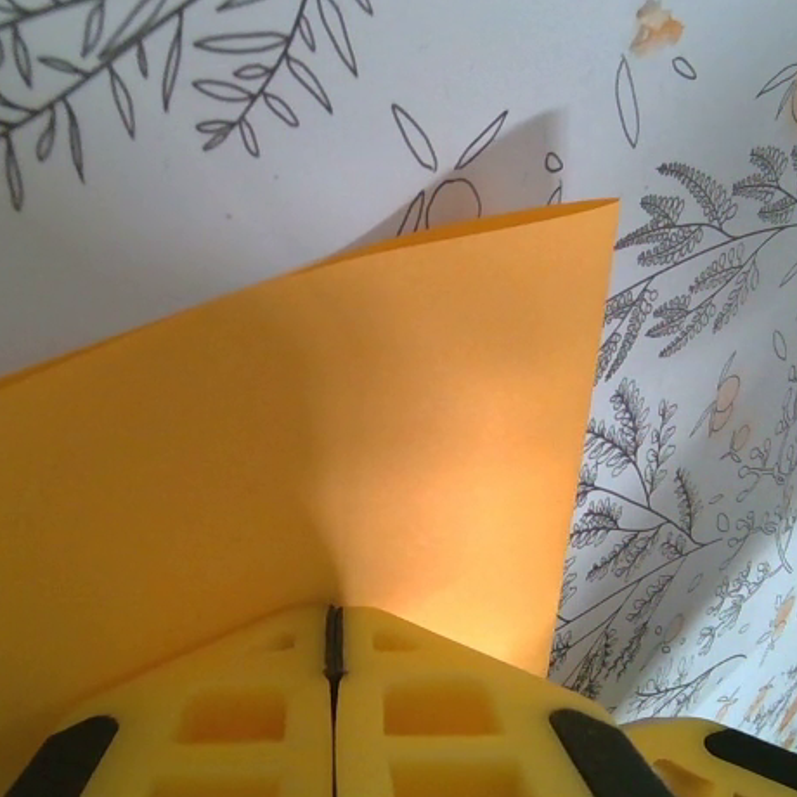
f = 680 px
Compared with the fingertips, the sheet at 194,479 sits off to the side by 1.5cm left.
